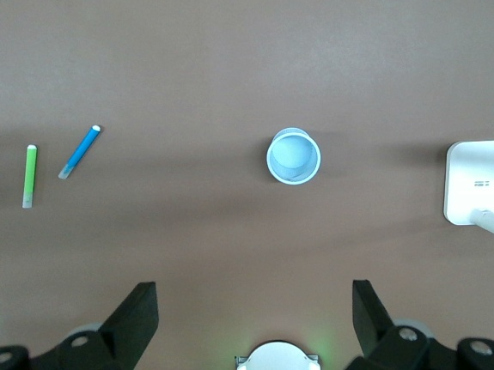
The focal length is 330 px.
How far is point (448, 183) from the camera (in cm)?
65.3
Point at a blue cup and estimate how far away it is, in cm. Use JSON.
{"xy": [292, 155], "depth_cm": 65.2}
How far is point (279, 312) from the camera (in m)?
0.73
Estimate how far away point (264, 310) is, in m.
0.73
